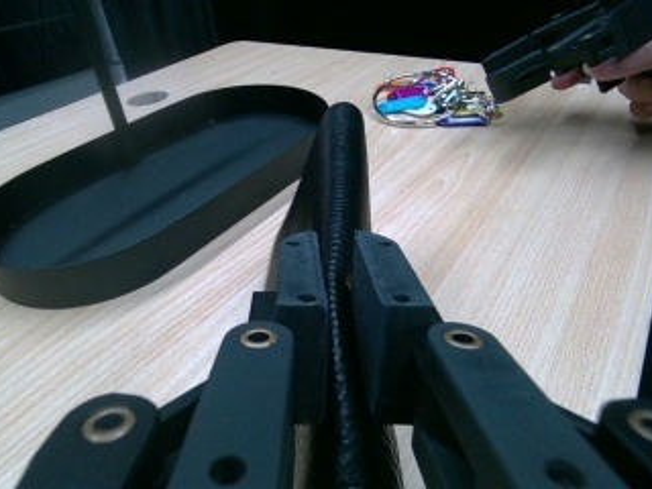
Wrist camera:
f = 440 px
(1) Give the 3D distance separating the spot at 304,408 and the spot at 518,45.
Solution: Straight line: 392 millimeters.
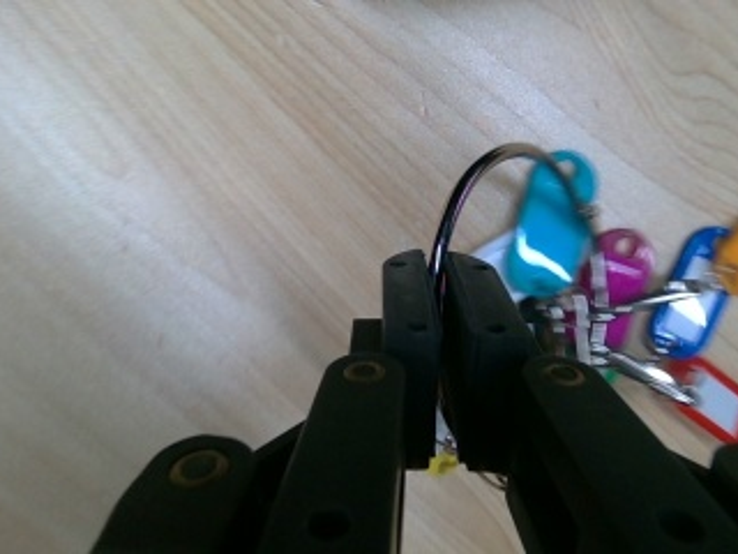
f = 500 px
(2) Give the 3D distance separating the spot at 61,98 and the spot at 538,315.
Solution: Straight line: 158 millimeters.
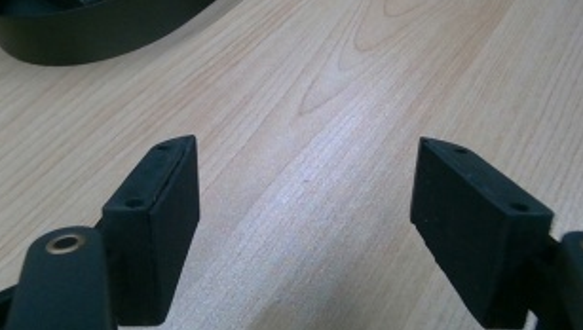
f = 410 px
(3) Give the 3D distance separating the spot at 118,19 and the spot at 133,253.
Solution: Straight line: 163 millimeters.
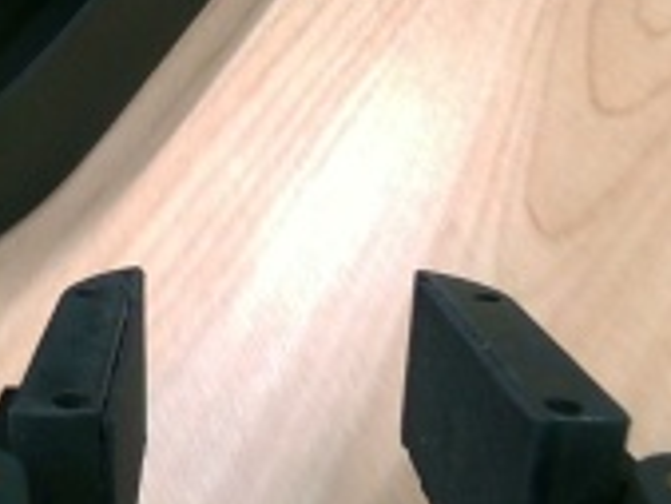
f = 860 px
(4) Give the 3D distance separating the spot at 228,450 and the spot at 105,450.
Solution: Straight line: 80 millimeters.
